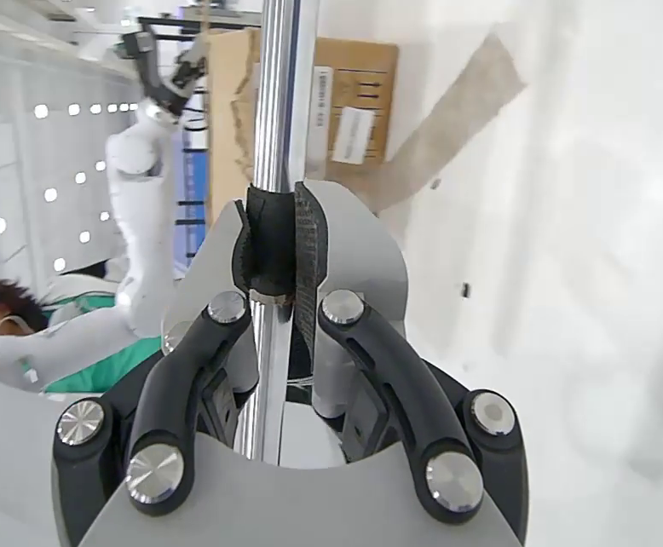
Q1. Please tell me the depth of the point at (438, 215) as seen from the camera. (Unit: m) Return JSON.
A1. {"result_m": 0.309}

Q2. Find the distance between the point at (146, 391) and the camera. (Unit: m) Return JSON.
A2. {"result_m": 0.075}

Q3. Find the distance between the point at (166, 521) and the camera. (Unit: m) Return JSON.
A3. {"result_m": 0.060}

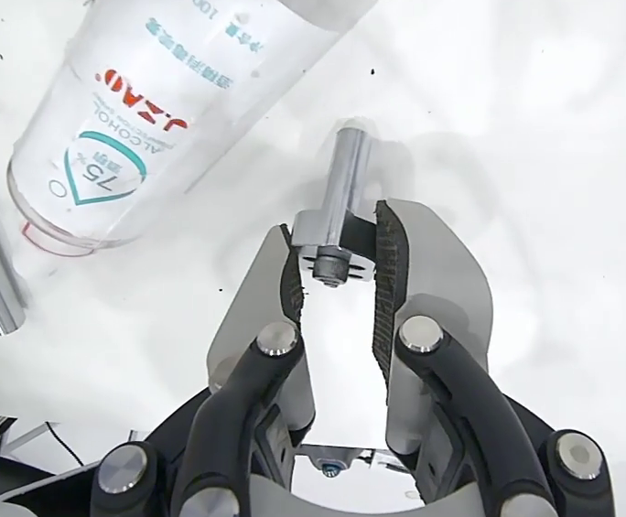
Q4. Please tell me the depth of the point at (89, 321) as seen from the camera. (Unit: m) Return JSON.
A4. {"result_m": 0.221}

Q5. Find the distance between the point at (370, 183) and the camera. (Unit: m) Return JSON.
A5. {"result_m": 0.134}

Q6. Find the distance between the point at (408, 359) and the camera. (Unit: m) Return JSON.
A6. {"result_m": 0.083}

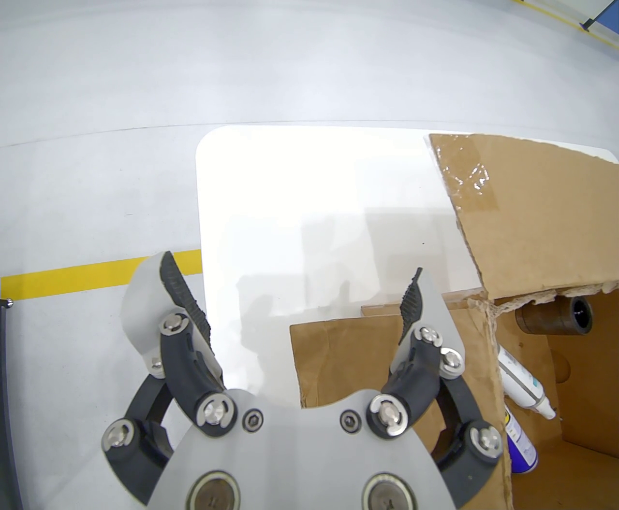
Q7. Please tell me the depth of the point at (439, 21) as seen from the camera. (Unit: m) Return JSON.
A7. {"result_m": 1.547}

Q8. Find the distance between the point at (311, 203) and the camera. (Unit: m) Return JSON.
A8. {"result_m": 0.297}

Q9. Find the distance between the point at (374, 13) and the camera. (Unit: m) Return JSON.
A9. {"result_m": 1.432}

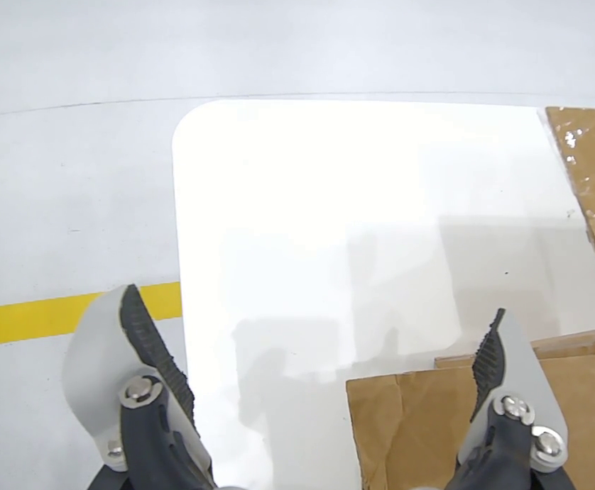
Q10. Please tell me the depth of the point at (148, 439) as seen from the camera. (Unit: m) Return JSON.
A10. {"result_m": 0.075}

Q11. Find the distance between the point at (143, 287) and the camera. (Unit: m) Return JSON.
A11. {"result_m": 0.911}

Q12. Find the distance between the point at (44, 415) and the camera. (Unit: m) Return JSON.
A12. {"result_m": 0.776}

